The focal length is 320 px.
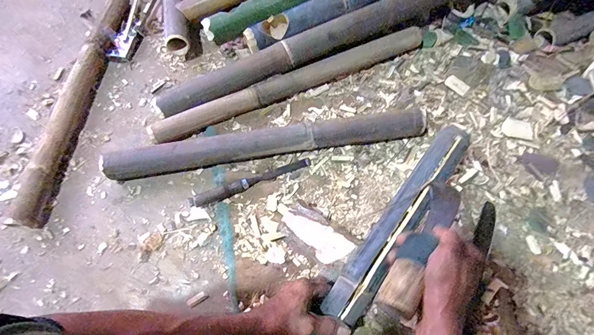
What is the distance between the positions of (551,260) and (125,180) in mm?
826

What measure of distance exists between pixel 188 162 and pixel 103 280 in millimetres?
264

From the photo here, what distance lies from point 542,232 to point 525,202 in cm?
6.0

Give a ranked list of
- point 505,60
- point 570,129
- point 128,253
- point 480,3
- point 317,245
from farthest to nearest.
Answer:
point 480,3 > point 505,60 > point 570,129 > point 128,253 > point 317,245

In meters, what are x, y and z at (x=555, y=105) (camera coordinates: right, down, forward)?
(0.564, -0.136, 0.691)

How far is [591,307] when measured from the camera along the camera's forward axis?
539 millimetres

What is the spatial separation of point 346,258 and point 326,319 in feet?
0.350

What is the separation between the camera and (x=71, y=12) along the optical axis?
89.5 cm

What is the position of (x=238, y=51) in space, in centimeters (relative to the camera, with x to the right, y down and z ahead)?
(-14.8, -29.4, 80.5)

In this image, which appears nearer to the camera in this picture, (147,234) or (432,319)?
(432,319)

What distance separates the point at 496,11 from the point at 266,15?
1.888 ft

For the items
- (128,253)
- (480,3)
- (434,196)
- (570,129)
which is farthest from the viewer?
(480,3)

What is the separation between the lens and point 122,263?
591 millimetres

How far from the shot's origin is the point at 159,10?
33.26 inches

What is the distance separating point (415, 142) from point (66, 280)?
735 mm

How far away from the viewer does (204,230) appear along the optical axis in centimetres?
60.9

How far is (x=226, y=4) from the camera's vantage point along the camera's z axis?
0.783 m

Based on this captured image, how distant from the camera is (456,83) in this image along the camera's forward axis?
732 millimetres

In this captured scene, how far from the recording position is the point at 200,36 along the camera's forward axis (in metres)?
0.809

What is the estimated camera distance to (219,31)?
729 mm

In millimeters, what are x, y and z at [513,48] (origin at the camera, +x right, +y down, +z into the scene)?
(520, -284, 761)

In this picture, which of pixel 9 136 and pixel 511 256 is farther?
pixel 9 136

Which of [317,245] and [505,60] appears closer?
[317,245]
